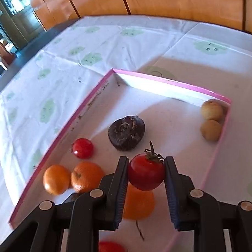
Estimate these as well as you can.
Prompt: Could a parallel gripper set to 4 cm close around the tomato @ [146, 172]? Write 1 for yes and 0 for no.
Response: 1

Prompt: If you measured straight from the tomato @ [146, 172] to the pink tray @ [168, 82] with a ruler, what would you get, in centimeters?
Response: 14.0 cm.

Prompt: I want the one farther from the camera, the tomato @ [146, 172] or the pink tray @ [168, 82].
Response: The pink tray.

